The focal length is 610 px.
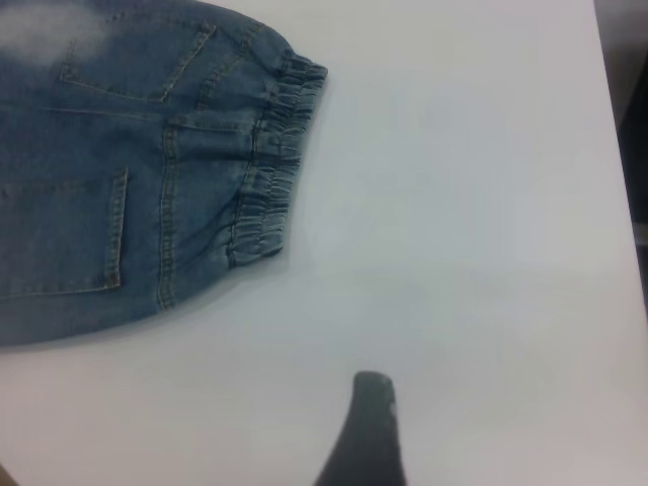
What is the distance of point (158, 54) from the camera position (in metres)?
0.601

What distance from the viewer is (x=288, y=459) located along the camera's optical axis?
39.6cm

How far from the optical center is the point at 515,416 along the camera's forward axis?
15.89 inches

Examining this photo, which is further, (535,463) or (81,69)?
(81,69)

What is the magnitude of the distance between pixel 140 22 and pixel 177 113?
0.140m

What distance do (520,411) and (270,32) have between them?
1.335 ft

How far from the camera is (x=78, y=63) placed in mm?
603

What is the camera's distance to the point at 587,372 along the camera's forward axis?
16.45 inches

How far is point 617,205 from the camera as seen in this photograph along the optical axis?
49.1 centimetres

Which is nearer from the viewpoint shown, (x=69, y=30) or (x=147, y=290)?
(x=147, y=290)

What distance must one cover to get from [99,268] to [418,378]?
0.834ft

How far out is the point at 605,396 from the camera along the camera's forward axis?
0.408 meters

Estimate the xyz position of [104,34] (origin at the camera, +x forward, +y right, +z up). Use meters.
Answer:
(0.624, -0.215, 0.215)

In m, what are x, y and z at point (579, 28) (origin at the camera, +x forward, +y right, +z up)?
(0.604, 0.253, 0.214)

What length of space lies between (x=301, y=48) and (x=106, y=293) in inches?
12.08

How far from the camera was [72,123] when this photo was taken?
22.19 inches

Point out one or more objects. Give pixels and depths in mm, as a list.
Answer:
- gathered elastic waistband (269,163): 524 mm
